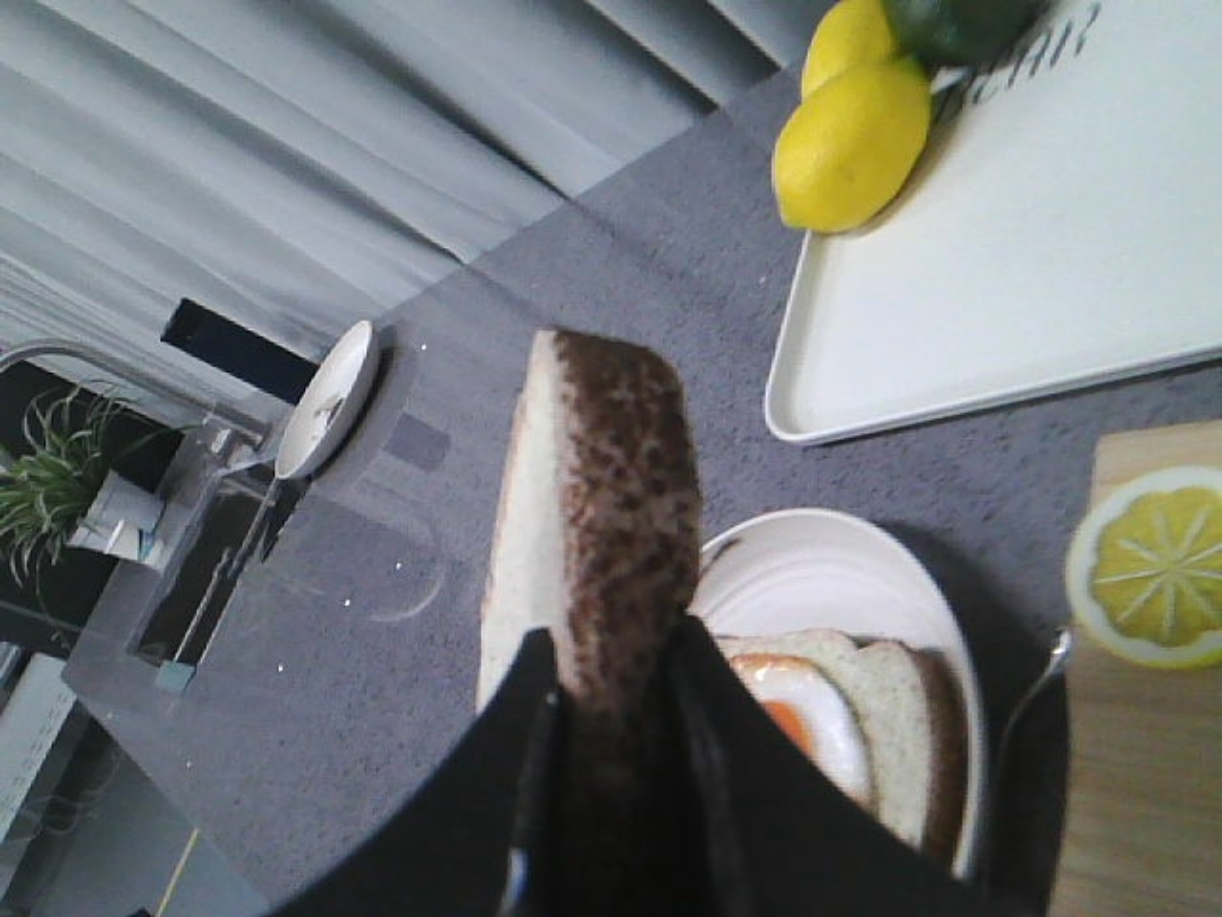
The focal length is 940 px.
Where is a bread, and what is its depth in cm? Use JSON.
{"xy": [898, 688], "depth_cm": 28.9}
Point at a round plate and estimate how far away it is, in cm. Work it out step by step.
Position in the image: (319, 421)
Opposite edges: (285, 479), (373, 333)
Span in pixels = sqrt((373 - 285)^2 + (479 - 333)^2) = 170 px
Actual span ≈ 20.2 cm
Depth = focal length * actual span / span in pixels = 940 * 20.2 / 170 = 111.7 cm
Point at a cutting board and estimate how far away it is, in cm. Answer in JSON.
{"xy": [1142, 816], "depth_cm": 22.8}
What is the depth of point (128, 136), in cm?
105.6
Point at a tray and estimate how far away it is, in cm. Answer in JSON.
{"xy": [1041, 262], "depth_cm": 36.6}
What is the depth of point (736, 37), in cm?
68.8
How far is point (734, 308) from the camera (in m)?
0.527
